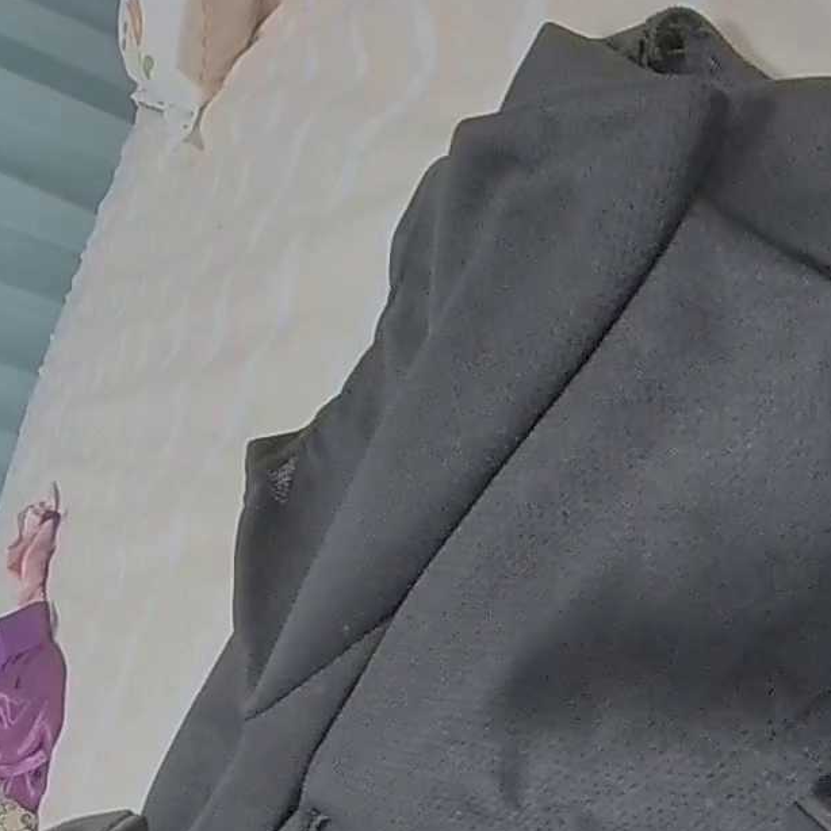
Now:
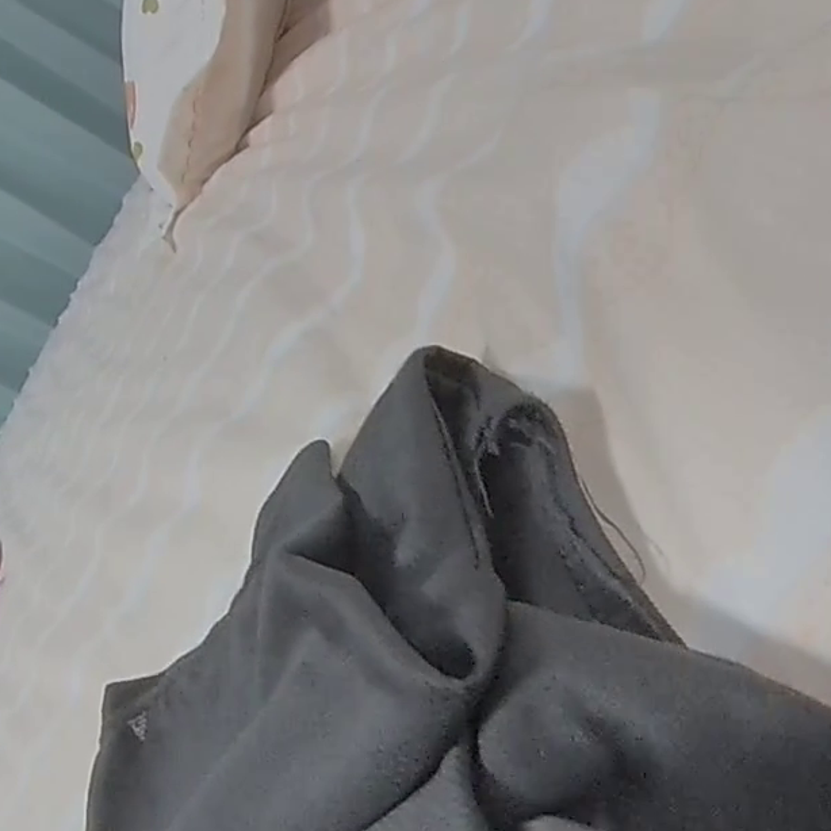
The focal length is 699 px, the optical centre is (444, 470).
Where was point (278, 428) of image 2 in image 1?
[383, 193]
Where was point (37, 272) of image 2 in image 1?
[38, 252]
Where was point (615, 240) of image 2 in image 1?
out of view
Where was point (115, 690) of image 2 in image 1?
[258, 444]
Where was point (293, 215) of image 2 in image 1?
[342, 48]
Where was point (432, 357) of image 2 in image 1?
[564, 25]
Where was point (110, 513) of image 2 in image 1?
[187, 376]
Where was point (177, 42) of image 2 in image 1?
out of view
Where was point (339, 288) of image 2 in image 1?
[417, 70]
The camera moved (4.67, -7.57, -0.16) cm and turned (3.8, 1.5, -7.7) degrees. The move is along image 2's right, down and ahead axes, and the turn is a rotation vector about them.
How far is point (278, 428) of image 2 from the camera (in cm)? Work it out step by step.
Same point in image 1: (383, 193)
Lens distortion: too large to triangulate
Depth ~ 26.8 cm
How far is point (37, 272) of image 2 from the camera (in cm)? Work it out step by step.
Same point in image 1: (38, 252)
Lens distortion: too large to triangulate
Depth ~ 141.9 cm
